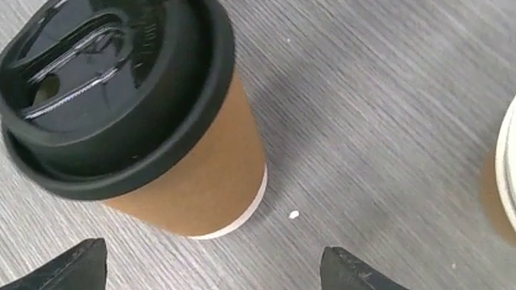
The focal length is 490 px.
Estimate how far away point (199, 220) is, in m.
0.207
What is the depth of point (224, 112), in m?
0.161
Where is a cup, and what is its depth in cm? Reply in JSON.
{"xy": [117, 94], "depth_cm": 14.4}
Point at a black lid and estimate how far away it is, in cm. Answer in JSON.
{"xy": [96, 82], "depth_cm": 14.8}
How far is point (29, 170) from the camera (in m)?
0.158
